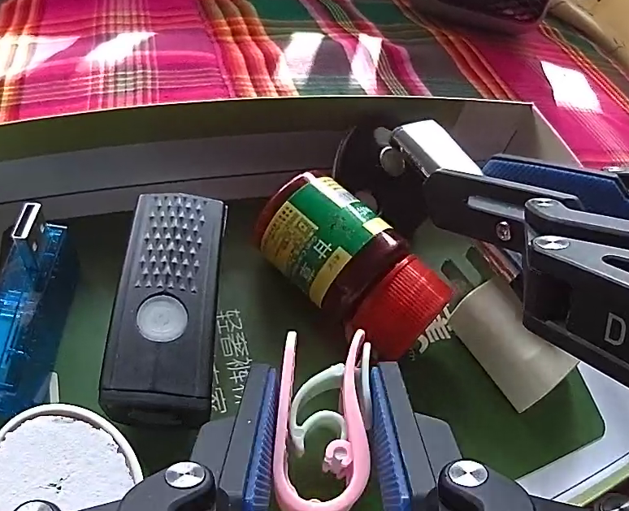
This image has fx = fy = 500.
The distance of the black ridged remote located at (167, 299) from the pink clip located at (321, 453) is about 5 cm.
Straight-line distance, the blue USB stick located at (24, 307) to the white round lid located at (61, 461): 5 cm.
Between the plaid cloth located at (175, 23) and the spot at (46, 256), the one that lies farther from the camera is the plaid cloth located at (175, 23).
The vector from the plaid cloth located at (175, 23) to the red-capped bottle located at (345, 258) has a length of 20 cm.
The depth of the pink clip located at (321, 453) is 12 cm.
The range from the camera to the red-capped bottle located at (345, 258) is 13 cm.
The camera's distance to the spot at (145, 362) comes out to 11 cm.
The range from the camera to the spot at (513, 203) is 13 cm.
